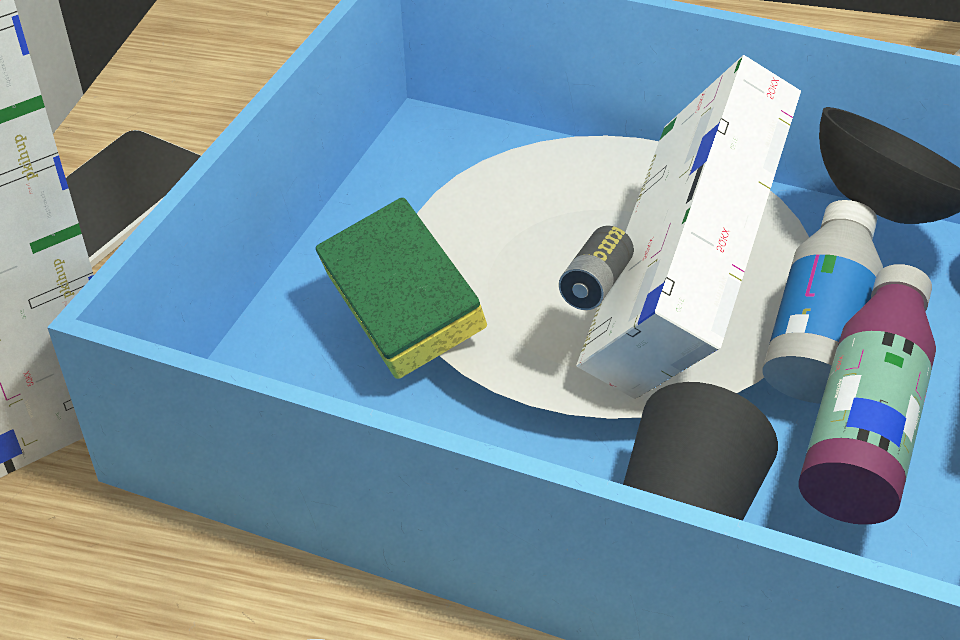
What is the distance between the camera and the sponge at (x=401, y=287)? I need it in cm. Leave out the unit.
80.0
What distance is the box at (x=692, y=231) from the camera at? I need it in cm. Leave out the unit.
73.0
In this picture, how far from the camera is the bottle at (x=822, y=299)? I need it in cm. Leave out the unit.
76.1
